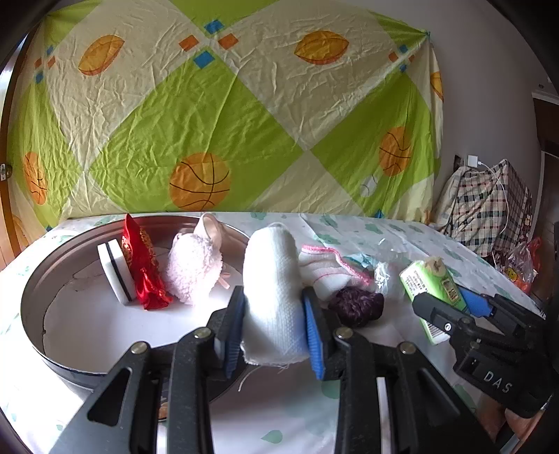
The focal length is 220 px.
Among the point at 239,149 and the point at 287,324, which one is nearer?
the point at 287,324

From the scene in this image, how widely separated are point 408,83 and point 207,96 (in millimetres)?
596

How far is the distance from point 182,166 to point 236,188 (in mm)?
140

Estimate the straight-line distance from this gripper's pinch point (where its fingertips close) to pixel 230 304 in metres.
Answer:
0.037

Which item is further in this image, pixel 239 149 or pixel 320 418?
pixel 239 149

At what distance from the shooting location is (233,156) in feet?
1.471

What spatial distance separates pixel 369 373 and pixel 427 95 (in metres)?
0.813

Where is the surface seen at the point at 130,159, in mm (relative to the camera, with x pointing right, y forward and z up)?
(-329, 388, 184)

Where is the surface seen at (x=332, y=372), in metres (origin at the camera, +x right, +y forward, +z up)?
(0.022, 0.067, -0.050)

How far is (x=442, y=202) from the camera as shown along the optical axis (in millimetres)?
616

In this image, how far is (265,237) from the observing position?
0.128 m

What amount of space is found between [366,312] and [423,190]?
595mm

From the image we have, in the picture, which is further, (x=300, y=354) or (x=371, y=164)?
(x=371, y=164)

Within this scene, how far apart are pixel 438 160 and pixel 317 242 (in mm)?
585

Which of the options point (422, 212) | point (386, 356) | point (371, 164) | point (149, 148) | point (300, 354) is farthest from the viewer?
point (422, 212)

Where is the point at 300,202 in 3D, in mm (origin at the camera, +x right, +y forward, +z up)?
(74, 562, 97)

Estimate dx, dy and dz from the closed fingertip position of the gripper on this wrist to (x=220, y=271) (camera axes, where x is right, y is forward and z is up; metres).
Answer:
(-0.055, 0.085, 0.001)

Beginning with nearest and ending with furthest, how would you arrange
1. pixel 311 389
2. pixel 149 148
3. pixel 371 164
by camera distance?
pixel 311 389
pixel 149 148
pixel 371 164

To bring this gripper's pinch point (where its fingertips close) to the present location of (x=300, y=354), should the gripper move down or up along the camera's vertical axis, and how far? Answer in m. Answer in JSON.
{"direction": "down", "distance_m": 0.023}

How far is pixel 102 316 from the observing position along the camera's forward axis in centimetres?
16.6

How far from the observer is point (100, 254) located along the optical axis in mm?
179

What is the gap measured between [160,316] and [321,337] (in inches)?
7.19

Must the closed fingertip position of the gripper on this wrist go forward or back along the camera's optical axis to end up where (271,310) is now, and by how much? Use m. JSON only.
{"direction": "back", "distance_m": 0.032}

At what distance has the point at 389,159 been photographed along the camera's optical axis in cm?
54.0

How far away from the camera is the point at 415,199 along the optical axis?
59.5 cm

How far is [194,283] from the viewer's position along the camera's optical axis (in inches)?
7.76

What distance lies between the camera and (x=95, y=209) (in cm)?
42.2
